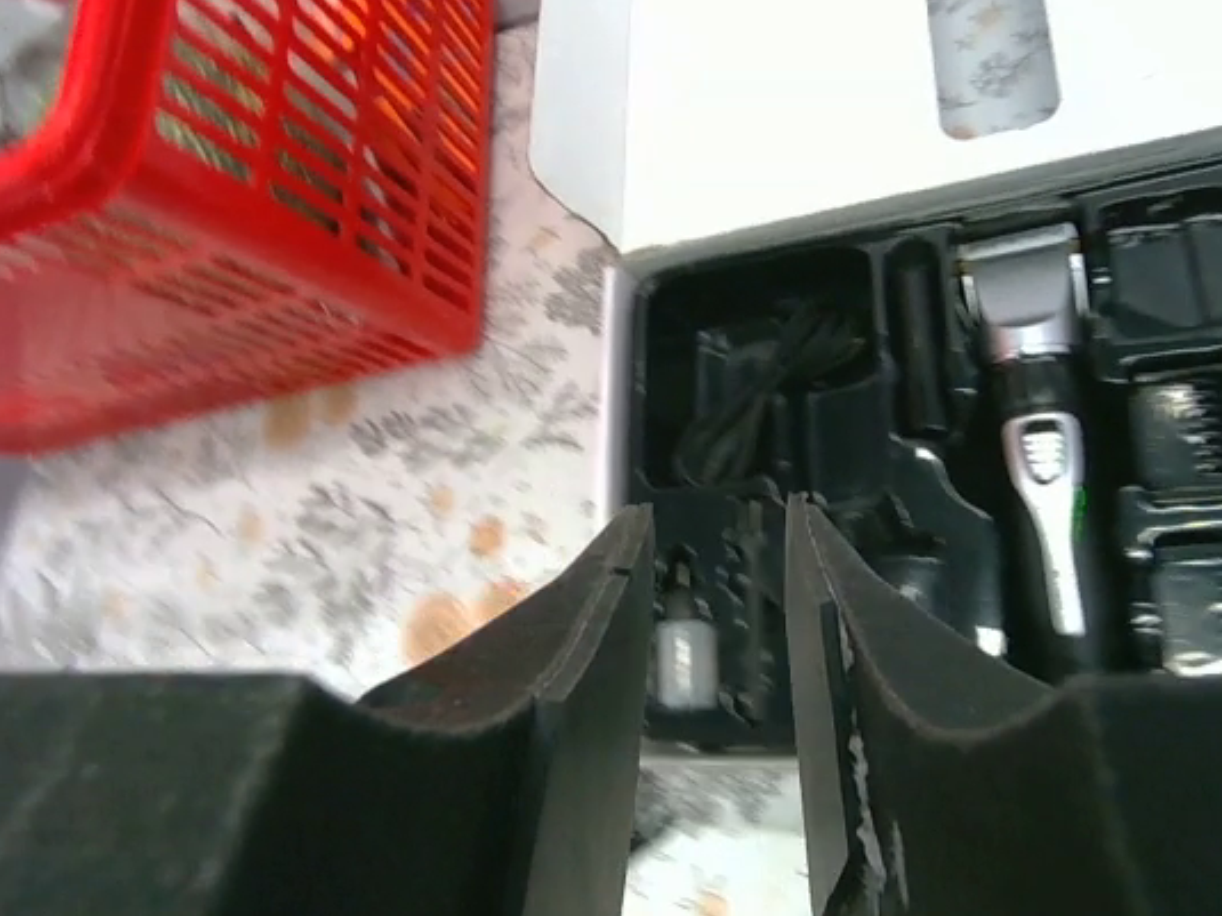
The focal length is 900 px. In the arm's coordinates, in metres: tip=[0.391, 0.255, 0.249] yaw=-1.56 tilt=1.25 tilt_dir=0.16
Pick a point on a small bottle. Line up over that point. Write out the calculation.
Small bottle: pixel (688, 684)
Spot straight below the gripper: (938, 631)
Offset right in the picture ≈ -0.094 m
Offset up in the picture ≈ -0.017 m
Picture right, in the arm's axes = (cos(yaw), sin(yaw)) = (cos(-1.56), sin(-1.56)) = (0.011, -1.000)
Picture up, in the arm's axes = (-sin(yaw), cos(yaw)) = (1.000, 0.011)
Move = offset right * picture right + offset up * picture up = -0.094 * (0.011, -1.000) + (-0.017) * (1.000, 0.011) = (-0.018, 0.094) m
Target = tip + move = (0.391, 0.255) + (-0.018, 0.094) = (0.373, 0.349) m
Distance to move = sqrt((-0.018)^2 + 0.094^2) = 0.096 m
Lined up to begin with (within 0.02 m)? 0.096 >= 0.02, so no
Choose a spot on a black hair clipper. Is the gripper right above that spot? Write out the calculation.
Black hair clipper: pixel (1024, 284)
Spot straight below the gripper: (938, 631)
Offset right in the picture ≈ 0.040 m
Offset up in the picture ≈ 0.127 m
Picture right, in the arm's axes = (cos(yaw), sin(yaw)) = (cos(-1.56), sin(-1.56)) = (0.011, -1.000)
Picture up, in the arm's axes = (-sin(yaw), cos(yaw)) = (1.000, 0.011)
Move = offset right * picture right + offset up * picture up = 0.040 * (0.011, -1.000) + 0.127 * (1.000, 0.011) = (0.127, -0.039) m
Target = tip + move = (0.391, 0.255) + (0.127, -0.039) = (0.518, 0.216) m
Distance to move = sqrt(0.127^2 + (-0.039)^2) = 0.133 m
Lined up (within 0.02 m)? 0.133 >= 0.02, so no
